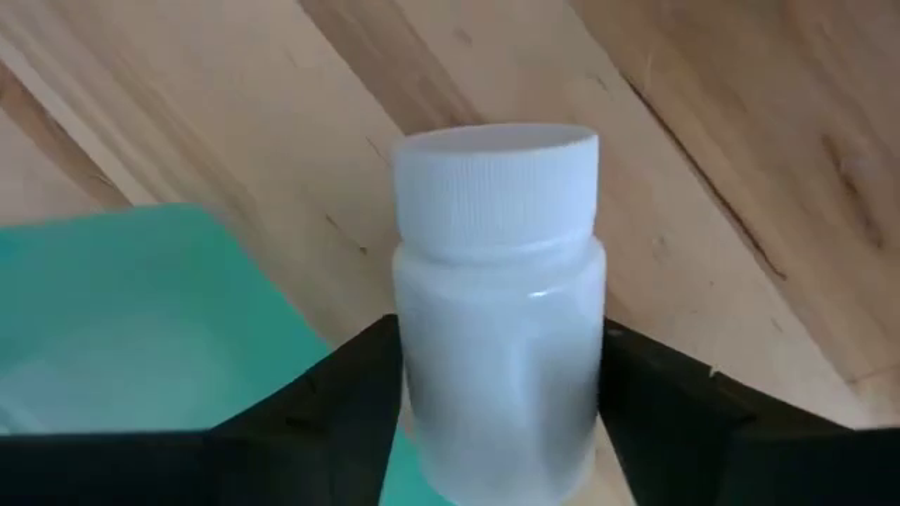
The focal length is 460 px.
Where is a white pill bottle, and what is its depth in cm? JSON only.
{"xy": [501, 323], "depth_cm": 7.8}
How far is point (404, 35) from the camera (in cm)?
9.6
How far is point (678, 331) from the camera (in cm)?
10.1
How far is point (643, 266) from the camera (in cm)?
9.8
